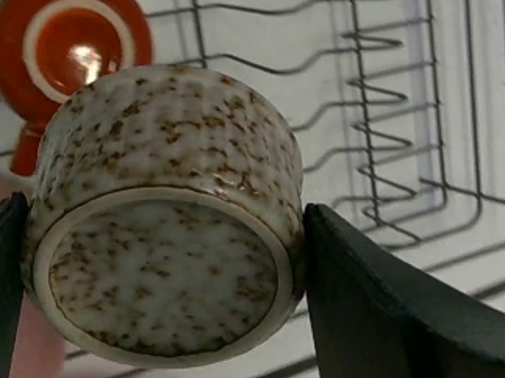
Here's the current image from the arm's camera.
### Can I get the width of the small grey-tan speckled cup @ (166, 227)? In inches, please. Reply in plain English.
The width of the small grey-tan speckled cup @ (166, 227) is 2.3 in.

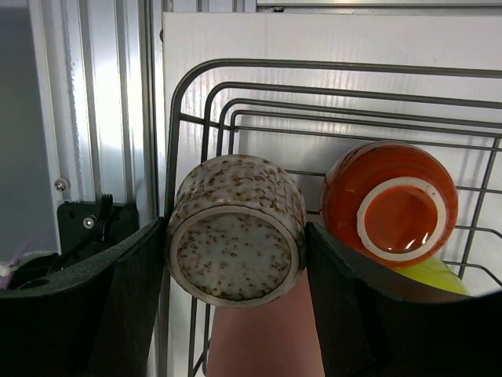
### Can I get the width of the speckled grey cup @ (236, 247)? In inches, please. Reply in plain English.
The width of the speckled grey cup @ (236, 247) is 2.3 in.

